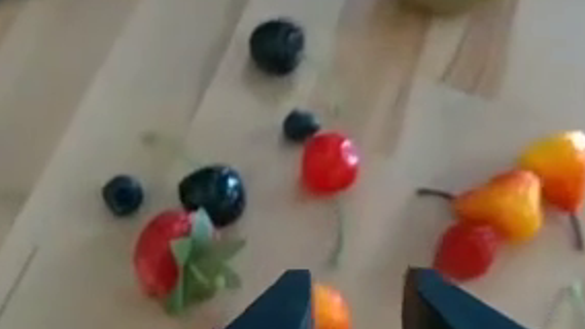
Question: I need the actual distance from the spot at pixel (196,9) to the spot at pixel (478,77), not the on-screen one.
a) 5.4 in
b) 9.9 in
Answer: a)

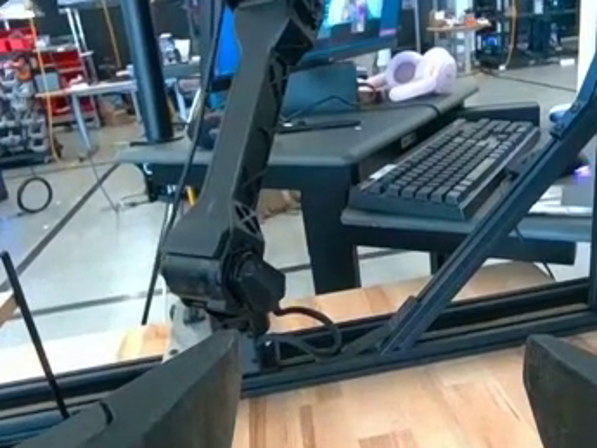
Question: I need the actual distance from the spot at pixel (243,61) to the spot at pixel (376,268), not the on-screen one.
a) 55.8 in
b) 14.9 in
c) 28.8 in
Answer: b)

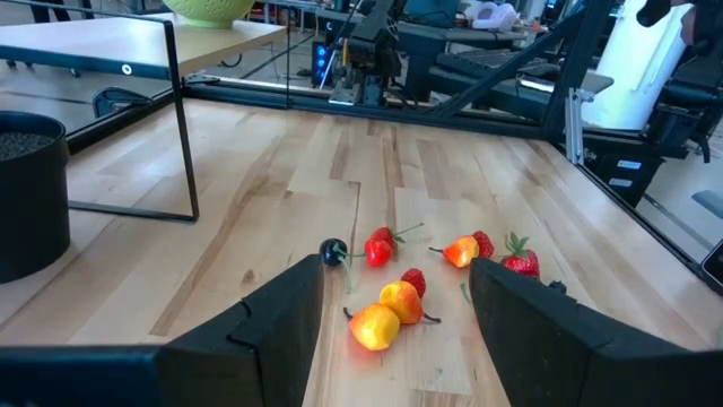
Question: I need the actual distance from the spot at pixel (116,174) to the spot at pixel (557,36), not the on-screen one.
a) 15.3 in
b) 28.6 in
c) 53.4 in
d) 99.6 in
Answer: b)

